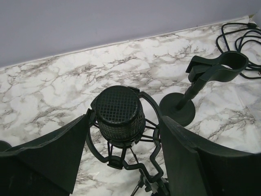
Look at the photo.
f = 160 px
### How far does the black microphone located at column 121, row 116 lie from the point of view of this shot? Reply in plain English.
The camera's distance to the black microphone located at column 121, row 116 comes out to 12.2 cm.

